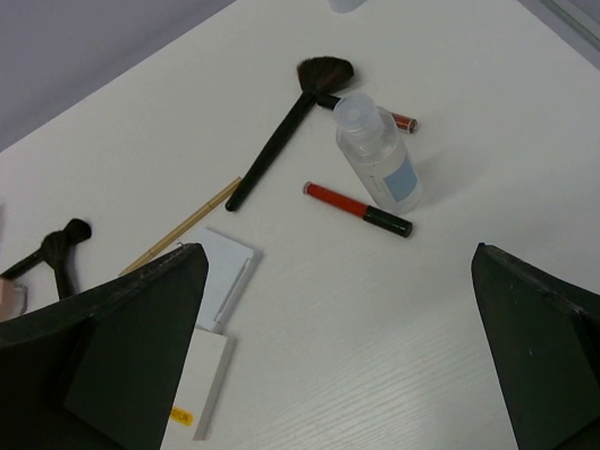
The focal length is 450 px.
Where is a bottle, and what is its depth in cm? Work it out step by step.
Location: (369, 137)
Edge pixels: (351, 165), (402, 143)
Size in pixels = √((402 − 351)² + (165 − 143)²) = 56 px
True size ≈ 3.6 cm
Distance from the camera = focal length × true size ÷ size in pixels = 450 × 3.6 ÷ 56 = 28.9 cm
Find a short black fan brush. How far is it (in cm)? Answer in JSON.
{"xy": [326, 74], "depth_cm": 44.3}
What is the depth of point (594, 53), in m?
0.374
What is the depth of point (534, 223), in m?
0.315
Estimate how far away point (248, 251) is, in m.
0.380
